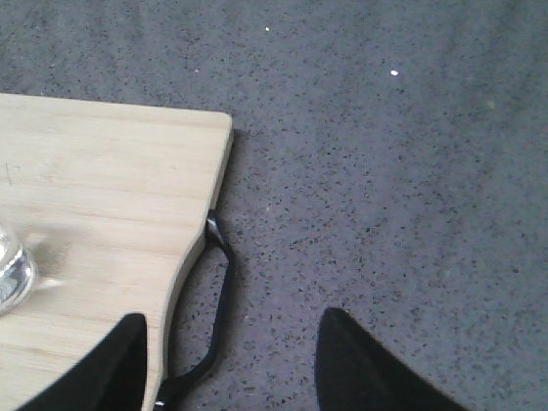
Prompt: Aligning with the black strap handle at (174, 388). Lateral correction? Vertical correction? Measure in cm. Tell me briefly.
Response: You'd go 2.7 centimeters to the left and 7.2 centimeters down.

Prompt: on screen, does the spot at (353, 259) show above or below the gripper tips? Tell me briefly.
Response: In the photo, the spot at (353, 259) is above the gripper tips.

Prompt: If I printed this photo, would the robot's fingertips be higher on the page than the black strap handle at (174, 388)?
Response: Yes.

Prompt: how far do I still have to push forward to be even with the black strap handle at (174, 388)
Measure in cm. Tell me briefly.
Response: I'd say 6.9 centimeters.

